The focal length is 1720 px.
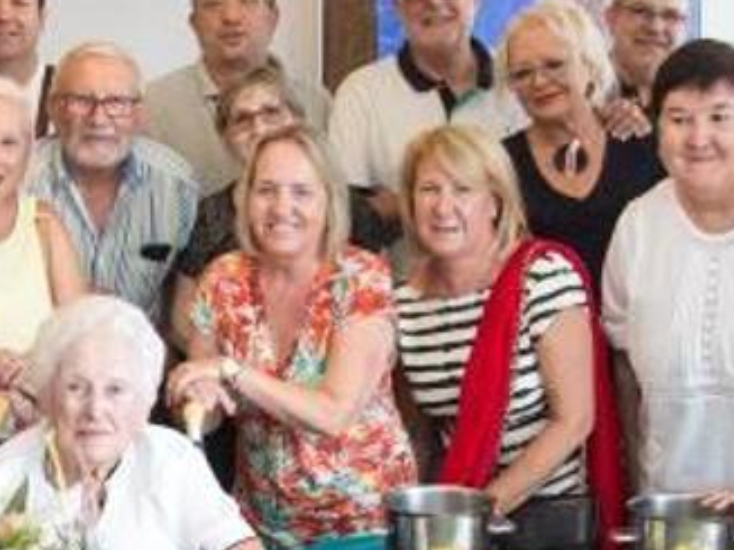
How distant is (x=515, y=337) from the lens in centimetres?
282

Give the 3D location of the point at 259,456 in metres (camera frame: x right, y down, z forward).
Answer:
(-0.18, 0.30, 2.81)

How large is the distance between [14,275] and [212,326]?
35cm

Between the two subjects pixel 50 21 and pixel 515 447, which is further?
pixel 50 21

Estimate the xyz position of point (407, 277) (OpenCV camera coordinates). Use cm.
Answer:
(7, 0, 299)

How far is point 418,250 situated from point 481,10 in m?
4.63

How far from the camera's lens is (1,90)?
2.83 metres

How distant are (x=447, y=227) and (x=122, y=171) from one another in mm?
747

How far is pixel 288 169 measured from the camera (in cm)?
276

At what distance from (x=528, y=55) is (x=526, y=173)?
8.7 inches

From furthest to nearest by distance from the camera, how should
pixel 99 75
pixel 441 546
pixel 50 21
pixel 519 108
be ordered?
1. pixel 50 21
2. pixel 519 108
3. pixel 99 75
4. pixel 441 546

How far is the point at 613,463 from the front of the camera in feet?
9.72

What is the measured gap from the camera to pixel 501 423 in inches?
112

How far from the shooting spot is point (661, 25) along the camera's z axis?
398cm

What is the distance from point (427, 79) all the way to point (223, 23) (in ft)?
1.52

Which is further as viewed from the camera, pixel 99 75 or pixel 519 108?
pixel 519 108

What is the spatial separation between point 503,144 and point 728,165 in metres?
0.62

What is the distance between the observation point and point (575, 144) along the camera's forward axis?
128 inches

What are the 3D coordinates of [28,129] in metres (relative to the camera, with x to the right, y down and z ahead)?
(-0.56, -0.24, 2.83)

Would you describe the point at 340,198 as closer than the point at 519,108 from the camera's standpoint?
Yes

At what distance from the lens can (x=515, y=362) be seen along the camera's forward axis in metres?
2.82

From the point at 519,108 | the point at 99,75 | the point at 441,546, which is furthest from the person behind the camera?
the point at 519,108

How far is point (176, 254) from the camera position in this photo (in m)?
3.23
